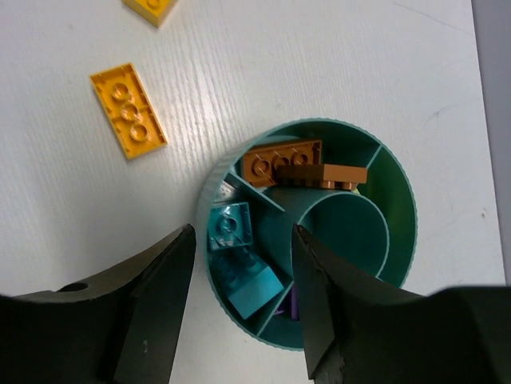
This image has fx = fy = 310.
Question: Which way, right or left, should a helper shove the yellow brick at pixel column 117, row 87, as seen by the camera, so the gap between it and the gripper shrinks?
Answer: Right.

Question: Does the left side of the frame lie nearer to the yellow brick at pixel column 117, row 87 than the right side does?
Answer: Yes.

